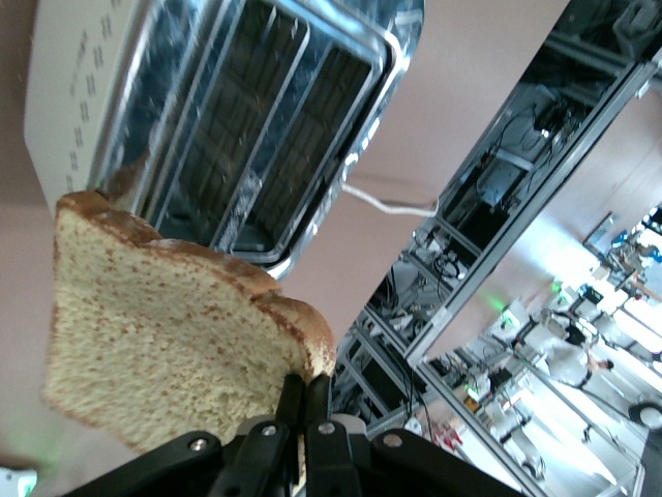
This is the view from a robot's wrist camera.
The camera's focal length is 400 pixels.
How far apart, point to point, are the spot at pixel <47, 428> and the spot at pixel <520, 269>? I need it in cm.
Roughly 151.3 centimetres.
How far apart, point to point, are the spot at pixel <379, 37> and the spot at pixel <503, 292>? I need it in cm.
Roughly 157.1 centimetres.
How far apart, point to point, are the spot at pixel <424, 200> and the spot at pixel <384, 459>? I need it in cm.
Roughly 66.0 centimetres.
From the camera, how far is the spot at pixel <384, 459>? I need it in cm.
Roughly 10.4 centimetres.
Distance of the spot at pixel <520, 269> from the lens? I need it in cm.
Roughly 154.5 centimetres.
Where along the depth axis is the spot at pixel <379, 37>, counting from the camera? I need it in cm.
Roughly 21.1 centimetres.
How much farther away does the spot at pixel <503, 292> sit than the spot at pixel <47, 428>? I need it in cm.
Roughly 109.1 centimetres.
From the camera, how far is the spot at pixel <424, 200>? I need it in cm.
Roughly 72.9 centimetres.
